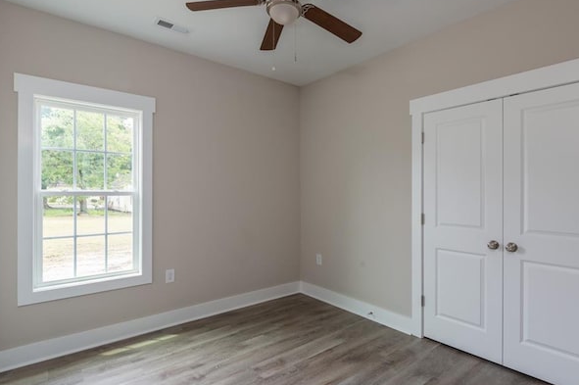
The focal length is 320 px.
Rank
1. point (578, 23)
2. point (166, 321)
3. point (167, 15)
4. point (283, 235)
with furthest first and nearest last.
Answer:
point (283, 235)
point (166, 321)
point (167, 15)
point (578, 23)

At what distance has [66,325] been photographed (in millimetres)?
2613

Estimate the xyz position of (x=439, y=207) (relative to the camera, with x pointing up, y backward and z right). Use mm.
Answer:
(-132, -2886, 1336)

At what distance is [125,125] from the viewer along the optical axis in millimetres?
3033

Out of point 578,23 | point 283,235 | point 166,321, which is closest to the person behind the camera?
point 578,23

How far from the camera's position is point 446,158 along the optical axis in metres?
2.83

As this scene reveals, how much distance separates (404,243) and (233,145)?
2.11m

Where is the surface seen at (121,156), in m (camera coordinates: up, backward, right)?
(0.34, -3.01, -1.59)

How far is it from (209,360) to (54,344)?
1258mm

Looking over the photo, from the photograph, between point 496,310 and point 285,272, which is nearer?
point 496,310

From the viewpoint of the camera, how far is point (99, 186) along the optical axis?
2.87 metres

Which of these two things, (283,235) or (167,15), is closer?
(167,15)

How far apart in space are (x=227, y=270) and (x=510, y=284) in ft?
8.72

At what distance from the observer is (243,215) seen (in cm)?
378

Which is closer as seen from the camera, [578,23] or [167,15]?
[578,23]

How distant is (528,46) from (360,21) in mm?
1254

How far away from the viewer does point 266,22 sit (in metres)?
2.71

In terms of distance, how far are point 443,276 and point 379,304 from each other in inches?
30.0

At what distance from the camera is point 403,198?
316 centimetres

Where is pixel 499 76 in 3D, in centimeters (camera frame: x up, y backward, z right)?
(90, -253, 163)

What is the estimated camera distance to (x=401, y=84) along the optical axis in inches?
124

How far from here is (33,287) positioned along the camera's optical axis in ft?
8.24

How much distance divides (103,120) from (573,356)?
4066 millimetres
